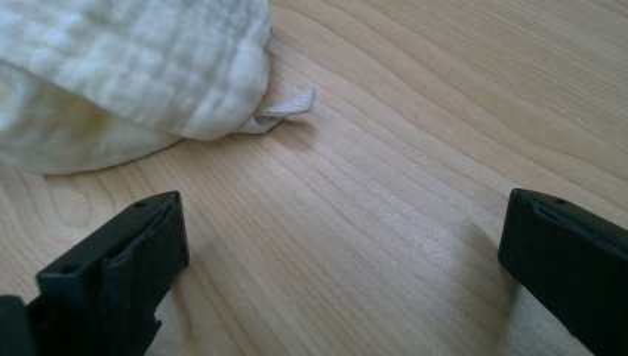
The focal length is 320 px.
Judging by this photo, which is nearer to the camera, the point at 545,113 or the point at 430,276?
the point at 430,276

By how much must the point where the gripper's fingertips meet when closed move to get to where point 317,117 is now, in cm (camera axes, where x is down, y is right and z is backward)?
(-2.9, -0.7, -0.6)

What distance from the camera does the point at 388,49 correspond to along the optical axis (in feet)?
0.443

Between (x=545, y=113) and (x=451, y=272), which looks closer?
(x=451, y=272)

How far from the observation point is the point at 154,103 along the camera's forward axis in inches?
3.56

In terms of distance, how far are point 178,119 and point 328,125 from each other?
50 millimetres

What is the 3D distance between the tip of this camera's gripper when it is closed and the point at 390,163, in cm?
2.1

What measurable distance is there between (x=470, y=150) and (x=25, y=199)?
0.491 feet

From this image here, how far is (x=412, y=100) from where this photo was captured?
123mm

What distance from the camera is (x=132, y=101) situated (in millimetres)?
88

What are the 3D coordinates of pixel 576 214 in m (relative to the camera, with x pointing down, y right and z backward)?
(0.008, 0.055, -0.067)

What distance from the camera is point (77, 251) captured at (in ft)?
0.185

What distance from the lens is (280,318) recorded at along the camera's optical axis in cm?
8.8

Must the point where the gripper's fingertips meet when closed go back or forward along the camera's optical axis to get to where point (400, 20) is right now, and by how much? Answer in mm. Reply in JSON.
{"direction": "forward", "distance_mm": 32}

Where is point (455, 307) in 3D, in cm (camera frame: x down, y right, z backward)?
(3.6, 3.9, -8.9)

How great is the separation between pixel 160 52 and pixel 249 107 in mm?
30

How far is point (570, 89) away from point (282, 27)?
0.394ft

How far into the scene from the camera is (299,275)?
0.093 meters

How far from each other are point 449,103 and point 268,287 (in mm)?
93

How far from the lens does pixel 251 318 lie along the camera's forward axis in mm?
88

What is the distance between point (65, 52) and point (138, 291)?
6.3cm

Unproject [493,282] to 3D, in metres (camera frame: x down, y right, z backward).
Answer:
(0.030, 0.052, -0.092)

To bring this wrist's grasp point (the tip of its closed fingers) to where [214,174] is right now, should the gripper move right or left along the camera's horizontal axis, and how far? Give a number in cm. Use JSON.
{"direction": "left", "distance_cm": 4.2}

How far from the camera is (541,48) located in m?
0.136
